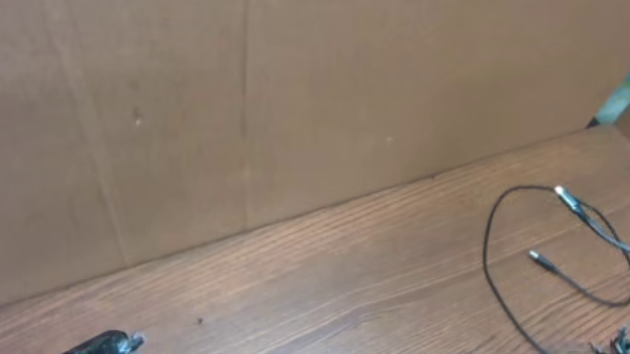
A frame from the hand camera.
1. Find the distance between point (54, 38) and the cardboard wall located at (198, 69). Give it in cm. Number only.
10.9
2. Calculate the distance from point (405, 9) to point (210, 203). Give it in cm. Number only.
30.9
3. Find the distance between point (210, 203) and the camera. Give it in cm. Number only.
59.0
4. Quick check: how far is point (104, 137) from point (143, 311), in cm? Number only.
22.4
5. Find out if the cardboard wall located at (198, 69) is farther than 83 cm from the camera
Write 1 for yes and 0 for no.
0
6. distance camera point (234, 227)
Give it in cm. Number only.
64.6
